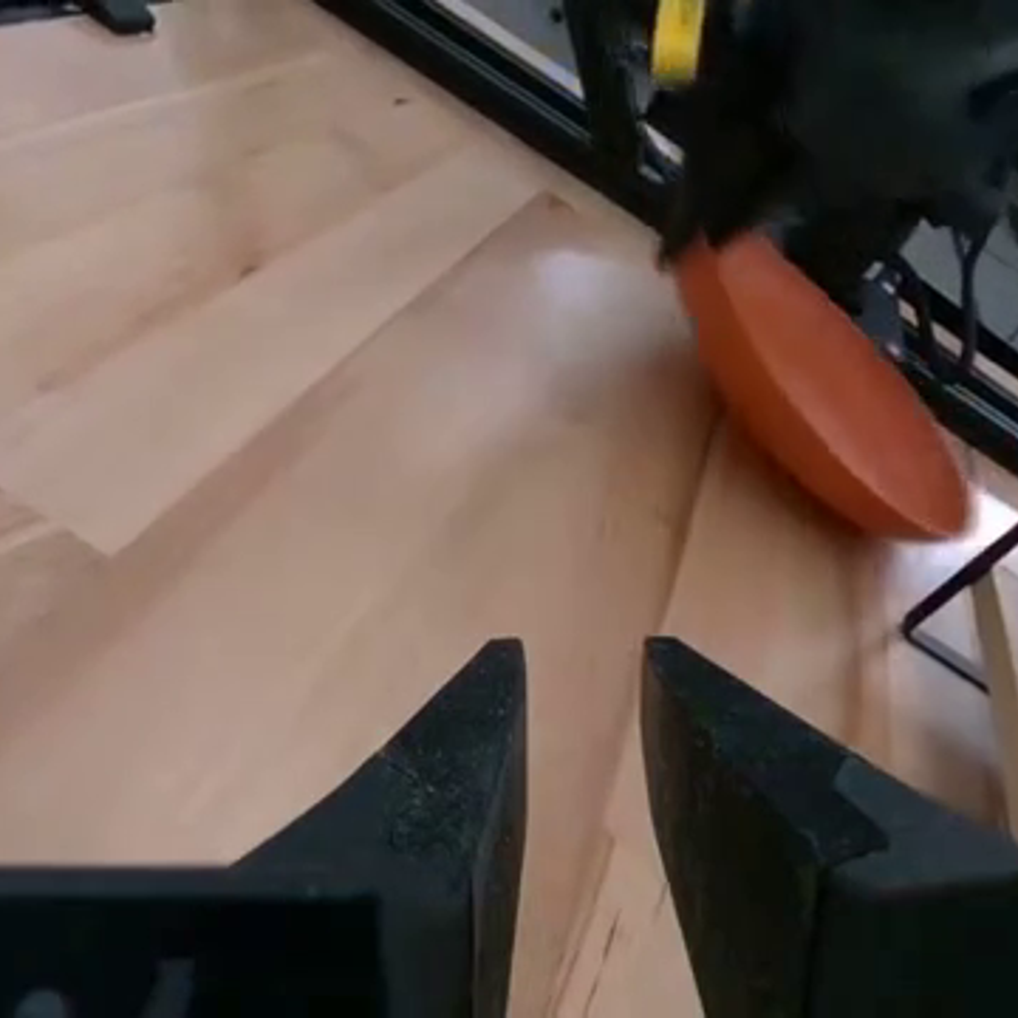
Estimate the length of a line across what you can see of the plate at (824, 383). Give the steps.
Actual span ≈ 17.6 cm
Edge pixels: (682, 260), (958, 536)
Span in the image = √((958 − 682)² + (536 − 260)²) = 390 px
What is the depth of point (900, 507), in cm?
41.9
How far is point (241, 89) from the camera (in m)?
0.427
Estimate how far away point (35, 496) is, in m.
0.226
